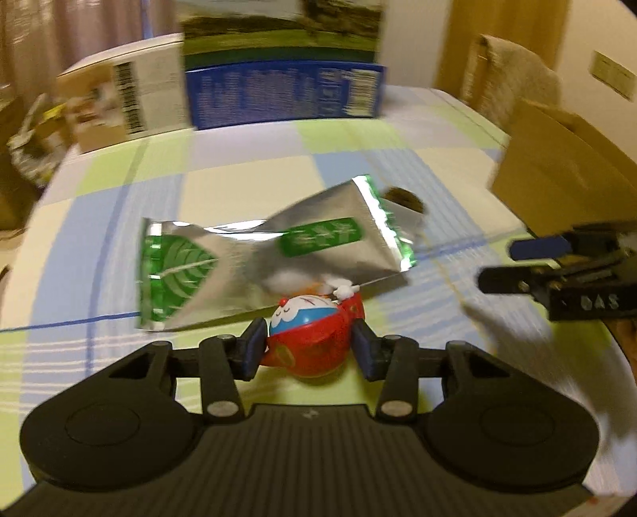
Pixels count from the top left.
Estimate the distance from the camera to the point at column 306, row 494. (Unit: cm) 3.7 centimeters
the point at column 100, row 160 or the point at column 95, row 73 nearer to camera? The point at column 95, row 73
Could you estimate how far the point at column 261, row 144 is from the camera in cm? 35.1 centimeters
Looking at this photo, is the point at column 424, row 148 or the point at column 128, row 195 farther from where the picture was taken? The point at column 424, row 148
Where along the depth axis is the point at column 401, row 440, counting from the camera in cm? 5.0 centimeters
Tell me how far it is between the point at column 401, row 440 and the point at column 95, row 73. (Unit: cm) 45.4 centimeters
